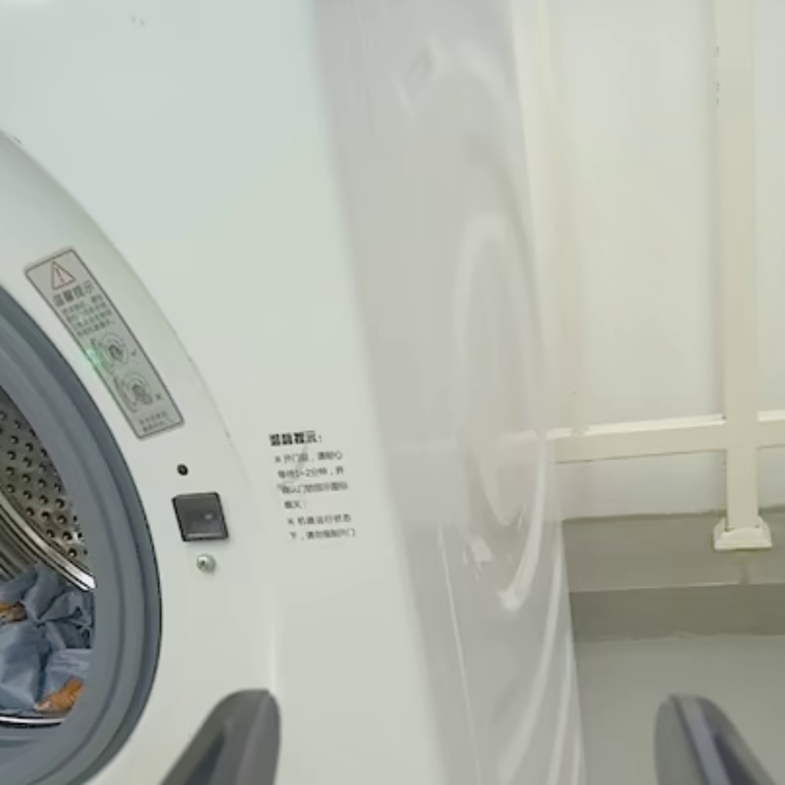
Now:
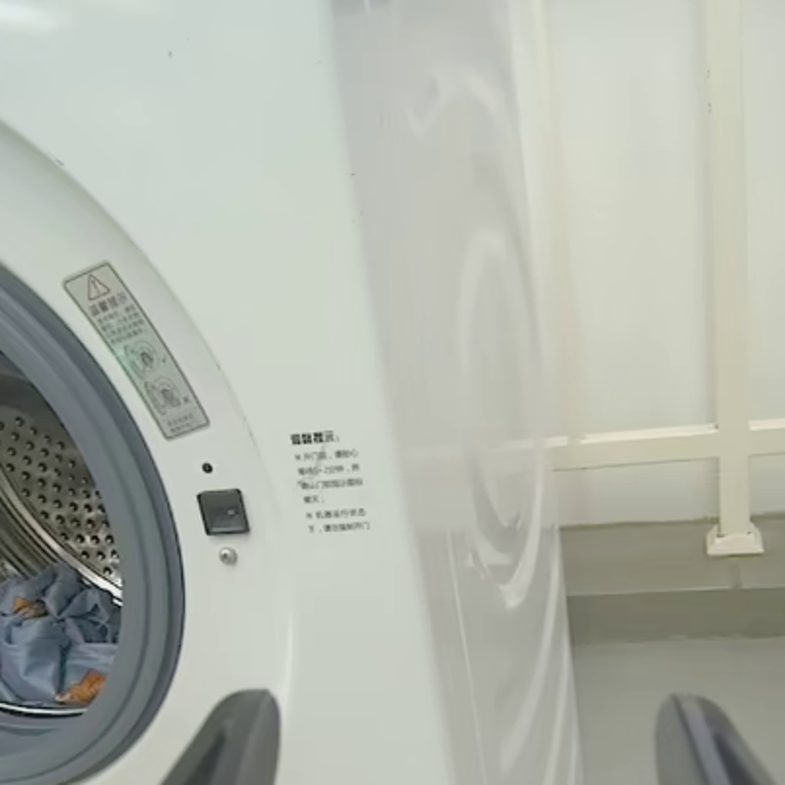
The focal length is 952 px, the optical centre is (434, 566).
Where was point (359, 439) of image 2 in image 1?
[343, 439]
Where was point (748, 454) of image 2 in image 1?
[757, 446]
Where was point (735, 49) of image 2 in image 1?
[744, 27]
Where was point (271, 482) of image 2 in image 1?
[250, 485]
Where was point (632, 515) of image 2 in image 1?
[636, 508]
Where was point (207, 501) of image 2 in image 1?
[182, 505]
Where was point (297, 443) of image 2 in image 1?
[276, 444]
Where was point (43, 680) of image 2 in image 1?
[21, 688]
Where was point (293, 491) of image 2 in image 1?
[273, 495]
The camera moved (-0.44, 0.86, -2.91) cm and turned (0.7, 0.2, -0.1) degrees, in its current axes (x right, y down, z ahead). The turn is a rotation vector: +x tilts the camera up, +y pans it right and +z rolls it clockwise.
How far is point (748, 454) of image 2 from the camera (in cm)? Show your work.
Same point in image 1: (757, 446)
Lens distortion: small
Corrected for the turn = (757, 446) rotated by (-0.7, -0.2, 0.1) degrees = (753, 458)
Disparity in x = 753 - 748 = 5 px, too small to triangulate
Depth by eye ~ 115.0 cm
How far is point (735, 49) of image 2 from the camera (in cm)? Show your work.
Same point in image 1: (744, 27)
Lens distortion: too large to triangulate
Depth by eye ~ 98.1 cm
